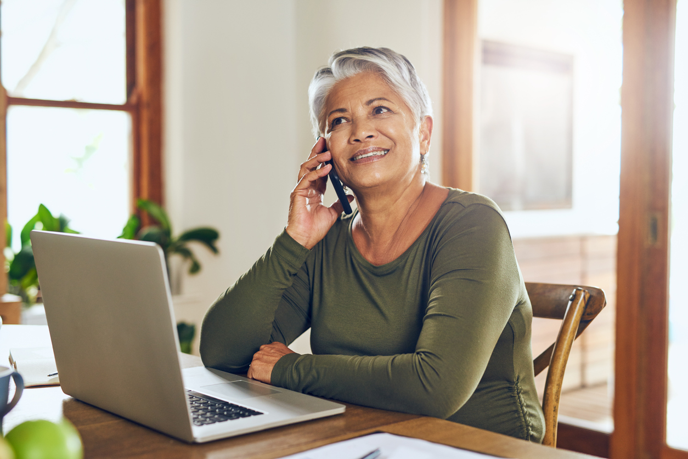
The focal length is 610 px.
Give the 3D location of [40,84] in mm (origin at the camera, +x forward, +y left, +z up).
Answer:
(3072, 1527, 731)

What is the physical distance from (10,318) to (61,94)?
1.32 m

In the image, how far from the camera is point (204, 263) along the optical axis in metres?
3.29

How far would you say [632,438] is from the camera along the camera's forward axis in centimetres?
218

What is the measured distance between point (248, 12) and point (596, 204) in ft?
6.81

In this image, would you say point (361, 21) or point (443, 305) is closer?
point (443, 305)

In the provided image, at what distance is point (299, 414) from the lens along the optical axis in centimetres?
84

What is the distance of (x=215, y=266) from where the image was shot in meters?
3.30

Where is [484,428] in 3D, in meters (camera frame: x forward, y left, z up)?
(1.16, -0.27, -0.38)

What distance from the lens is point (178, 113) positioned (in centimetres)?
320

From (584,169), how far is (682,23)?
3.46 feet

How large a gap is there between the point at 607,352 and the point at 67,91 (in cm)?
316

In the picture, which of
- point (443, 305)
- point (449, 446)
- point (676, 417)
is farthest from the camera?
point (676, 417)

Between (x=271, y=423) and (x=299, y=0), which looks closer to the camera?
(x=271, y=423)

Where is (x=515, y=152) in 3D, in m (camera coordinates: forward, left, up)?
(3.17, -0.89, 0.40)

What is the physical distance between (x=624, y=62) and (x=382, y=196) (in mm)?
1266

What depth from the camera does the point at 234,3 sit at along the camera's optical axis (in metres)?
3.29

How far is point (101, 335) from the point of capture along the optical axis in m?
0.83

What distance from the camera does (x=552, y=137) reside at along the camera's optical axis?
3.25 metres

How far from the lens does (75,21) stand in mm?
3141

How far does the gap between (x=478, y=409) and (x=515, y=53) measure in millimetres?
2375

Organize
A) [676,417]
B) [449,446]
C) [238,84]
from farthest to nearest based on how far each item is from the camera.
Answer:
1. [238,84]
2. [676,417]
3. [449,446]
